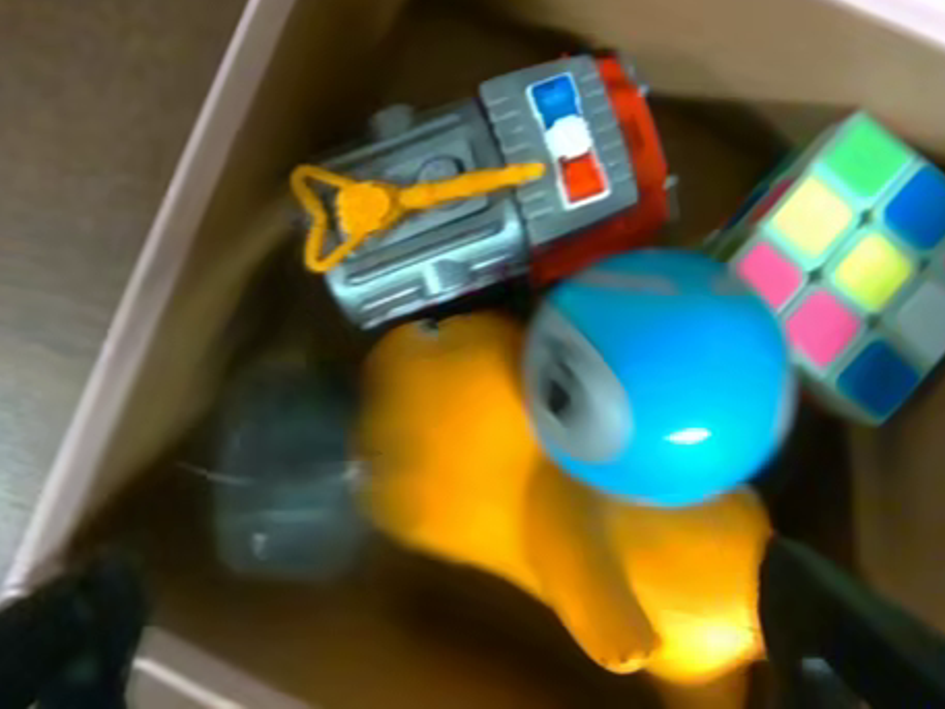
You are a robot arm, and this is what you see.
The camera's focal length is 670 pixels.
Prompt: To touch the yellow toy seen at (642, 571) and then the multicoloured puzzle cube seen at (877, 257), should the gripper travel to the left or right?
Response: Right.

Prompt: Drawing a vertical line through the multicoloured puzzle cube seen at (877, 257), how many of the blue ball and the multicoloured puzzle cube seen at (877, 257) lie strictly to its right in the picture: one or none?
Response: None.

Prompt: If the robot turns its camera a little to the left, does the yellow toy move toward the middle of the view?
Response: No.

